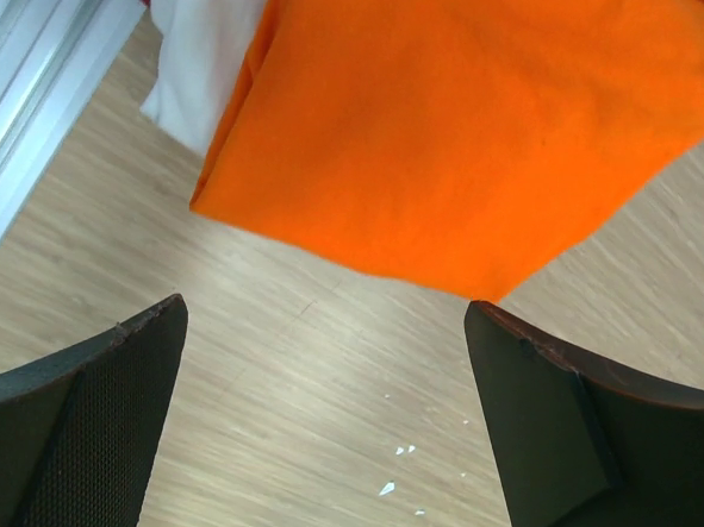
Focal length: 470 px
By how much should the gripper move forward to bring its tips level with the orange cloth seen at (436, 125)?
a: 9.1 centimetres b: 18.6 centimetres c: 13.0 centimetres
a
How far sideways must you move the gripper to be aligned with the orange cloth?
a: left by 4.6 centimetres b: right by 4.6 centimetres
b
